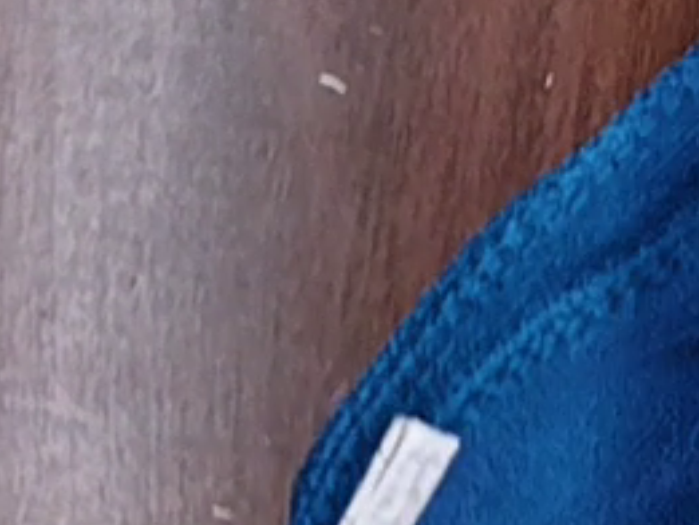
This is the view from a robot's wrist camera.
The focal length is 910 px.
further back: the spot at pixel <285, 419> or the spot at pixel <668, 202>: the spot at pixel <285, 419>
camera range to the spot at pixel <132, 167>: 13.1 cm
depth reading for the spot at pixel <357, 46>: 12.9 cm
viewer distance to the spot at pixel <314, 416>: 13.2 cm
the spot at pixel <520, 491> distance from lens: 11.5 cm
